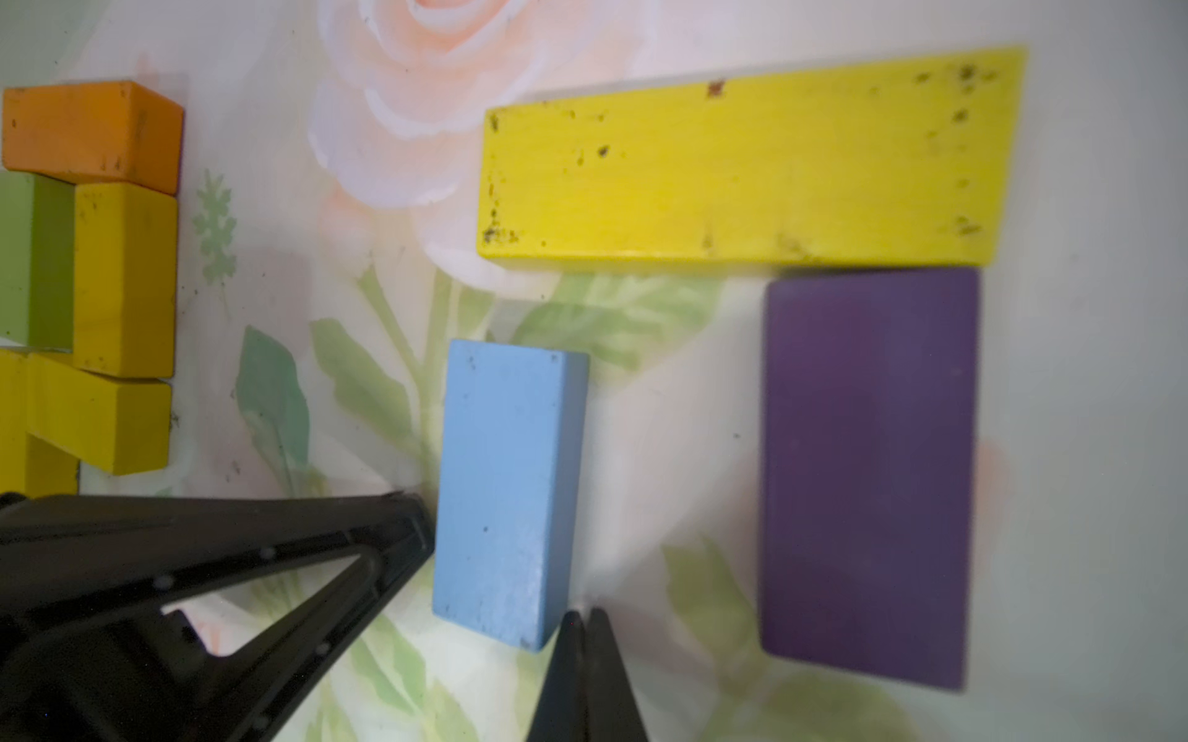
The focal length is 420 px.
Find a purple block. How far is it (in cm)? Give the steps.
Pixel: (872, 338)
Endpoints: (860, 671), (873, 272)
Apparent size = √((873 - 860)² + (671 - 272)²) = 399 px
Physical size ≈ 6.1 cm
Distance = focal length × physical size / apparent size = 420 × 6.1 / 399 = 6.4 cm
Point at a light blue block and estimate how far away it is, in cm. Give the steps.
Pixel: (513, 390)
Endpoints: (493, 637), (520, 347)
Apparent size = √((520 - 493)² + (637 - 347)²) = 291 px
Physical size ≈ 6.0 cm
Distance = focal length × physical size / apparent size = 420 × 6.0 / 291 = 8.7 cm
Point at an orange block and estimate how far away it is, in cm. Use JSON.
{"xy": [101, 125], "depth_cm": 13.4}
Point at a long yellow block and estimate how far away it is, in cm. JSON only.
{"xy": [105, 418], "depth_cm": 14.2}
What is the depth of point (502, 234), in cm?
8.7
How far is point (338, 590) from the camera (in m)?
0.10
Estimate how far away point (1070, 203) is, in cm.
6.8
